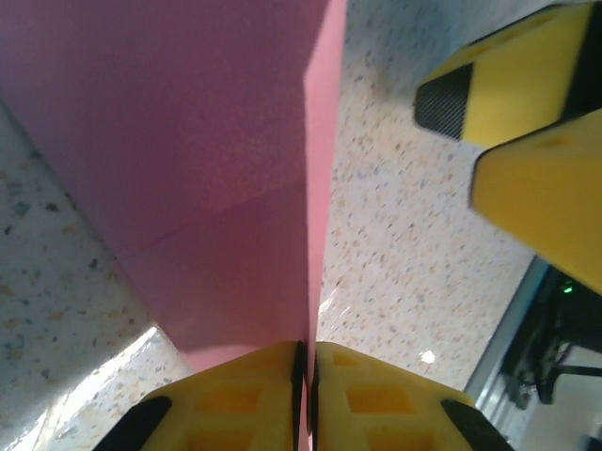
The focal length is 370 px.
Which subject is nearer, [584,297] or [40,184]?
[40,184]

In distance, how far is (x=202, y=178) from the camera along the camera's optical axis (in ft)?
0.34

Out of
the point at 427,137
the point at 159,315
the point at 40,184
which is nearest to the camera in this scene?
the point at 40,184

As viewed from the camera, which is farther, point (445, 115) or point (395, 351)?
point (395, 351)

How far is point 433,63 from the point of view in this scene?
17.3 centimetres

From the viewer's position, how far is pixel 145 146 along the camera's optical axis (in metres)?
0.09

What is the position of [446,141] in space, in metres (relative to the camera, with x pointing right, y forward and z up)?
(0.076, 0.191, 0.044)

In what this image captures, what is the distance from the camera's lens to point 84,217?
0.290 feet

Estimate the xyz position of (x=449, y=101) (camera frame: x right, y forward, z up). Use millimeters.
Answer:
(56, 137, 47)

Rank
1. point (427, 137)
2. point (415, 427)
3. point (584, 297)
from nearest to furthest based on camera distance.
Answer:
point (415, 427) < point (427, 137) < point (584, 297)

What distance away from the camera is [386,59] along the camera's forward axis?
5.95 inches

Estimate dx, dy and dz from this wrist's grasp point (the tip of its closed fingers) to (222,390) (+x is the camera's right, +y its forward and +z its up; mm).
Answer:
(-16, -24, 3)

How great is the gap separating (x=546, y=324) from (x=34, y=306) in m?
0.37

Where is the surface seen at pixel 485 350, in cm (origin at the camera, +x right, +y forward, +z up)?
(13.8, 27.1, -9.4)

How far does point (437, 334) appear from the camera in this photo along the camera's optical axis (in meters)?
0.21

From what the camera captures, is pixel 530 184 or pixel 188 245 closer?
pixel 530 184

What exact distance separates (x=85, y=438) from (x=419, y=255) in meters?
0.16

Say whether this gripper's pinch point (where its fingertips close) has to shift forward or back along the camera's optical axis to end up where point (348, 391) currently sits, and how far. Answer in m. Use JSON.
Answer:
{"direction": "back", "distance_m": 0.027}

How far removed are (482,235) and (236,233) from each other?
0.19 m

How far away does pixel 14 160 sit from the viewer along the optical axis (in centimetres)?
7.8

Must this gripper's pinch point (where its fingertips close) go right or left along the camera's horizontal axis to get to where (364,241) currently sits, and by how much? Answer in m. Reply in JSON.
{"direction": "right", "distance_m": 0.026}

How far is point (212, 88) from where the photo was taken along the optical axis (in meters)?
0.10

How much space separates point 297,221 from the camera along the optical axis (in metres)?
0.11

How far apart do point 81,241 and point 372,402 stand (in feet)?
0.25

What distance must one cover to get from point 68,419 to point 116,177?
0.06 metres

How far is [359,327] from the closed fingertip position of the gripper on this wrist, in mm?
78
